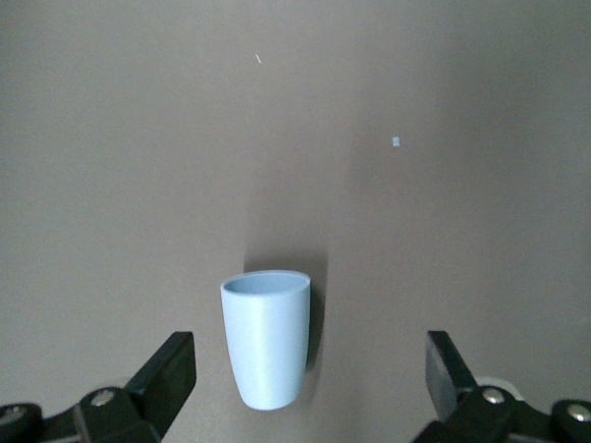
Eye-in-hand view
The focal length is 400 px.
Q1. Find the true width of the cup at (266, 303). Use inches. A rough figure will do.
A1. 3 in

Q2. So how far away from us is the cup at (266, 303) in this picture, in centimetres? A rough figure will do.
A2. 32 cm

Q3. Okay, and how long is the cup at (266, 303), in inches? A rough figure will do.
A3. 5 in

